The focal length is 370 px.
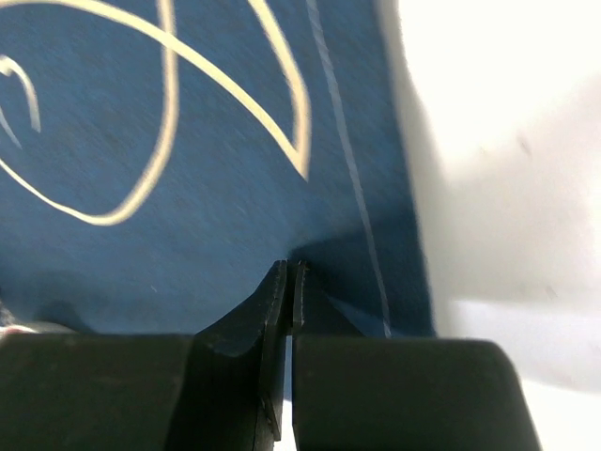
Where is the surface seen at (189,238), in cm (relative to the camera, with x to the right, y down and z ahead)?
(-5.5, 0.7, 17.0)

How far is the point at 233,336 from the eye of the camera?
2.98 inches

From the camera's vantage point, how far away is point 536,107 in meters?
0.086

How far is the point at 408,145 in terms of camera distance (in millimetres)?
104

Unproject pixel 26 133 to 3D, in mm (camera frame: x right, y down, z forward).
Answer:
(-149, -47, 193)

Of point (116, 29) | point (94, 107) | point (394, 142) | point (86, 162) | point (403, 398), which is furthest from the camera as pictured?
point (86, 162)

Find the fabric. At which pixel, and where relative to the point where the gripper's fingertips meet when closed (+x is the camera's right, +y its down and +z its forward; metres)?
[189, 113], offset (-0.038, -0.059, -0.014)

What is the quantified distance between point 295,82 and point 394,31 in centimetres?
3.2

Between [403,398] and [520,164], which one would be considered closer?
[403,398]

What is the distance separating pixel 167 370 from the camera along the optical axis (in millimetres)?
32

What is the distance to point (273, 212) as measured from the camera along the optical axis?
13.9 cm

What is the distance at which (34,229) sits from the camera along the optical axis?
0.797 ft

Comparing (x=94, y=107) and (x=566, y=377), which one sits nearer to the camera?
(x=566, y=377)

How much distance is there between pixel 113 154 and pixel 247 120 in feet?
0.265

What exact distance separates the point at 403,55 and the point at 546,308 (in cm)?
8.4

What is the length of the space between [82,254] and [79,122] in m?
0.095

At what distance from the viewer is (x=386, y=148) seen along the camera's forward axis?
107mm

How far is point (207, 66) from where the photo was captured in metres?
0.121
